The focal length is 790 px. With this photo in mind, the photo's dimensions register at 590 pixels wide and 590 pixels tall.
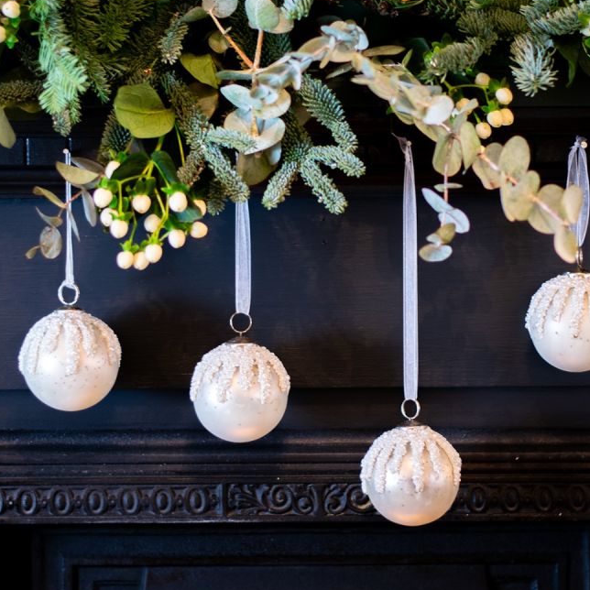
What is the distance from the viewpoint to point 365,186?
0.71 m

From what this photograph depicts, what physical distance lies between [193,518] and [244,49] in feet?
1.41

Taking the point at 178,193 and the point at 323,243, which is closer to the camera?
the point at 178,193

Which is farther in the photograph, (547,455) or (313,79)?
(547,455)

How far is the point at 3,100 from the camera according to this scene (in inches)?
24.6

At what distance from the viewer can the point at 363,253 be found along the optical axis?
2.40ft

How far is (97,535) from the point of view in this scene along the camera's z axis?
89 cm

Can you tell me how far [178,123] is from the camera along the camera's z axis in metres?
0.62

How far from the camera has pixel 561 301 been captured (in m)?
0.66

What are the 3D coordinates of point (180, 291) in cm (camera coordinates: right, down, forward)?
(-11, 0, 73)

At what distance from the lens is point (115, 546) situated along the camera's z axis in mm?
883

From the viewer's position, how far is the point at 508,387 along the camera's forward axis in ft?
2.42

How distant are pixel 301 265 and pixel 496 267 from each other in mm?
182

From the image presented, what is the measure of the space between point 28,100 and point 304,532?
51cm

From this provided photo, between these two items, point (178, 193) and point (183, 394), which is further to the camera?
point (183, 394)

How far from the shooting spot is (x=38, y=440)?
2.44 feet

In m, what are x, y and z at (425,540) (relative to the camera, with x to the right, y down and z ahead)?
(0.14, 0.27, 0.86)

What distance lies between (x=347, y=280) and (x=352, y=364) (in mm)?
78

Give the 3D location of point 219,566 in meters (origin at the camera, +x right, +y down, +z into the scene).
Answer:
(-0.08, 0.30, 0.87)

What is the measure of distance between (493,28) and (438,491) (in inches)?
14.6

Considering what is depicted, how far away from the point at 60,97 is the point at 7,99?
2.9 inches
